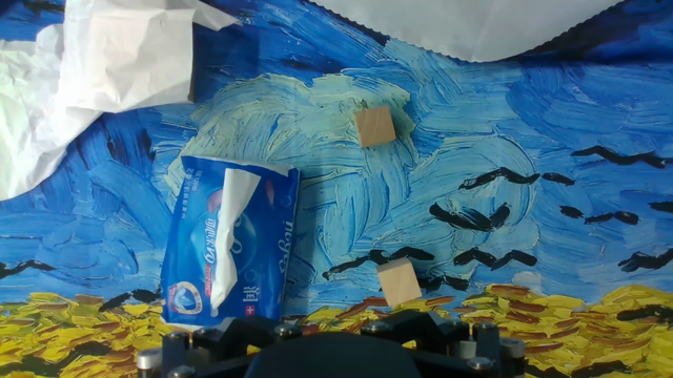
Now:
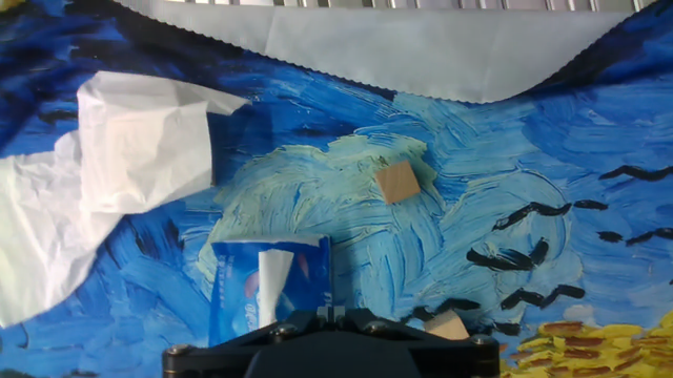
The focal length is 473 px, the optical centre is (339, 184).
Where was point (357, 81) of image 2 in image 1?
[351, 20]
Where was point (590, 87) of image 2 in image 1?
[579, 63]
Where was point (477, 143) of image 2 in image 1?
[460, 101]
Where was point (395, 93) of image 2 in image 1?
[388, 39]
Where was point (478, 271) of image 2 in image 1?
[439, 225]
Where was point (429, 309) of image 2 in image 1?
[385, 254]
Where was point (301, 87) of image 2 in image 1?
[294, 17]
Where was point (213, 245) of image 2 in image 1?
[183, 158]
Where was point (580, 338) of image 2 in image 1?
[524, 303]
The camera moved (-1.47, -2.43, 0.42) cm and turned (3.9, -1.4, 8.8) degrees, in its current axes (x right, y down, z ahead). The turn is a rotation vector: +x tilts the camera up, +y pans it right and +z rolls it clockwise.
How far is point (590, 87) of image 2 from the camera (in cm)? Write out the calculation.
In image 1: (579, 63)
Lens distortion: small
Corrected for the turn = (579, 63) rotated by (-3.9, 1.4, -8.8) degrees = (570, 60)
Disparity in y = 60 - 87 = -27 px
Pixels from centre = 60 - 184 = -124 px
Depth = (focal length × move down - pixels from centre × move ahead) / disparity = (473 × (-2.43) - (-124) × 0.42) / (-27) = (-1149.39 - (-52.08)) / (-27) = -1097.31 / (-27) = 40.6 cm
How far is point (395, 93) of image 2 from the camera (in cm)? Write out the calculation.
In image 1: (388, 39)
Lens distortion: small
Corrected for the turn = (388, 39) rotated by (-3.9, 1.4, -8.8) degrees = (379, 67)
Disparity in y = 67 - 93 = -26 px
Pixels from centre = 67 - 184 = -117 px
Depth = (focal length × move down - pixels from centre × move ahead) / disparity = (473 × (-2.43) - (-117) × 0.42) / (-26) = (-1149.39 - (-49.14)) / (-26) = -1100.25 / (-26) = 42.3 cm
